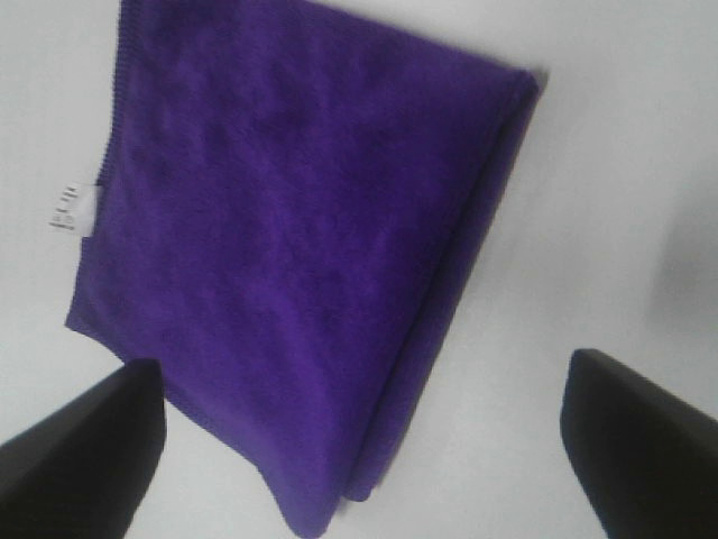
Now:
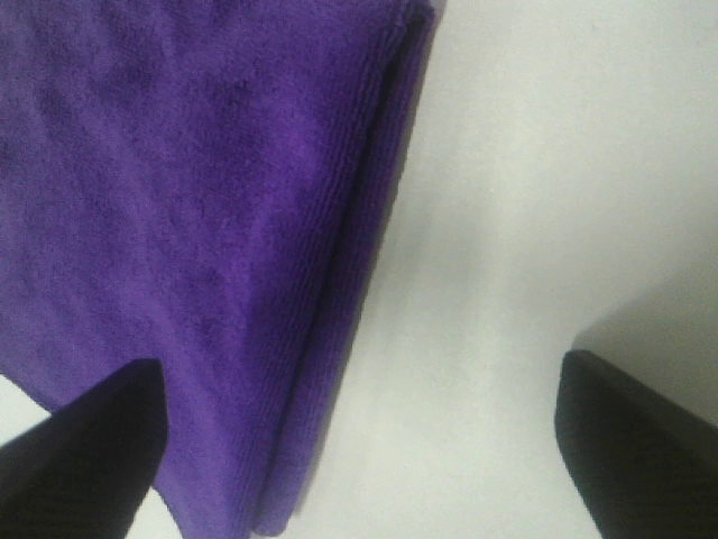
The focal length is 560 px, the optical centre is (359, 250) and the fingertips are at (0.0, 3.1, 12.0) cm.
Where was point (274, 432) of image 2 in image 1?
[373, 407]
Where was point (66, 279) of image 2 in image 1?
[202, 274]
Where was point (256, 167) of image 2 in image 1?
[386, 193]
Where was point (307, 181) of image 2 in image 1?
[429, 204]
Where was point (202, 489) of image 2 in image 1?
[303, 455]
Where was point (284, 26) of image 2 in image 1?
[425, 92]
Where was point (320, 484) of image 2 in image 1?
[405, 456]
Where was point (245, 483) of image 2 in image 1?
[346, 449]
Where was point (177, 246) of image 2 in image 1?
[307, 251]
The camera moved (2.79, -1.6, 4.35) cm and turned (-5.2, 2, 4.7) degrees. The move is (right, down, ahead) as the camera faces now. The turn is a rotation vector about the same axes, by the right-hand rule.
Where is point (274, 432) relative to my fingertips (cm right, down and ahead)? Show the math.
Same point in image 1: (373, 407)
Lens distortion: small
Corrected for the turn = (373, 407) rotated by (5.2, -2, -4.7) degrees = (364, 353)
Disparity in x = 364 - 274 = 90 px
Pixels from centre = 364 - 359 = 5 px
Depth = (focal length * move right - pixels from centre * move ahead) / disparity = (560 * 2.79 - 5 * 4.35) / 90 = (1562.4 - 21.75) / 90 = 1540.65 / 90 = 17.1 cm
Right of the camera = (x - centre x) * depth / focal length = (274 - 359) * 17.1 / 560 = -2.6 cm
Down from the camera = (y - centre y) * depth / focal length = (432 - 250) * 17.1 / 560 = 5.6 cm
From the fingertips = (right, down, depth) - fingertips = (-2.6, 5.6, 17.1) - (0.0, 3.1, 12.0) = (-2.6, 2.5, 5.1) cm
Would closing now pinch that exact spot? no
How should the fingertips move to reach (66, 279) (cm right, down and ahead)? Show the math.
Same point in image 1: (202, 274)
Lens distortion: small
Corrected for the turn = (202, 274) rotated by (5.2, -2, -4.7) degrees = (181, 237)
Disparity in x = 181 - 66 = 115 px
Pixels from centre = 181 - 359 = -178 px
Depth = (focal length * move right - pixels from centre * move ahead) / disparity = (560 * 2.79 - (-178) * 4.35) / 115 = (1562.4 - (-774.3)) / 115 = 2336.7 / 115 = 20.3 cm
Right of the camera = (x - centre x) * depth / focal length = (66 - 359) * 20.3 / 560 = -10.6 cm
Down from the camera = (y - centre y) * depth / focal length = (279 - 250) * 20.3 / 560 = 1.1 cm
From the fingertips = (right, down, depth) - fingertips = (-10.6, 1.1, 20.3) - (0.0, 3.1, 12.0) = (-10.6, -2.0, 8.3) cm
Would closing now pinch that exact spot? no
